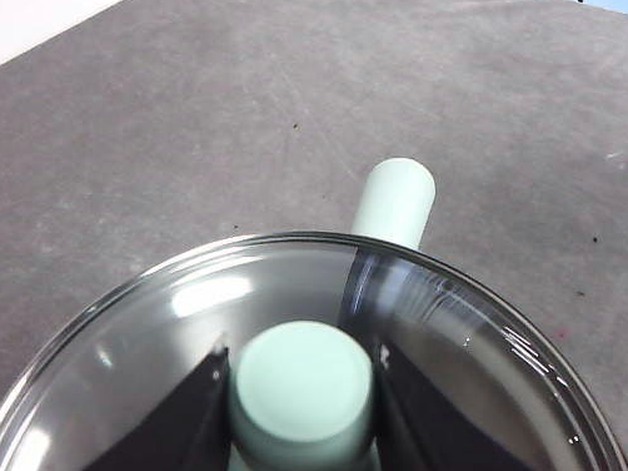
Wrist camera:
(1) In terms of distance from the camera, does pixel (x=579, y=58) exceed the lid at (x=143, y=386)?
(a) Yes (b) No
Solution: (a) Yes
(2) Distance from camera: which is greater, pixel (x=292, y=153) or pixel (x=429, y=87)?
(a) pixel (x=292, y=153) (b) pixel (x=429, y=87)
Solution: (b) pixel (x=429, y=87)
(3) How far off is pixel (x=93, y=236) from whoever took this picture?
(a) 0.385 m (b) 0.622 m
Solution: (a) 0.385 m
